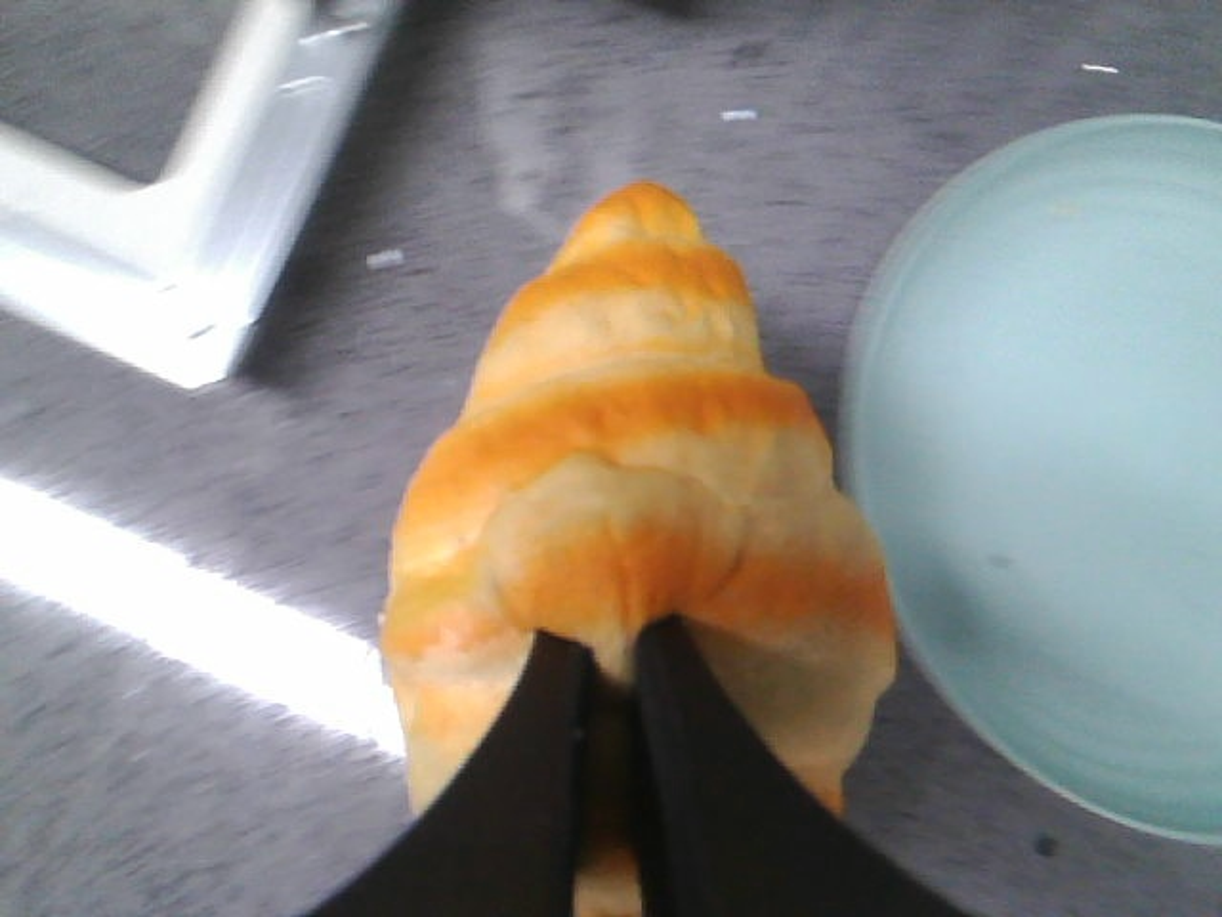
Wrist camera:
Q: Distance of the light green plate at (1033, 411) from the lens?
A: 28.1 cm.
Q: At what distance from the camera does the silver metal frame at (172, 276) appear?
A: 23.0 cm.
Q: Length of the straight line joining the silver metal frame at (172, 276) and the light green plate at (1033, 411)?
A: 24.1 cm.
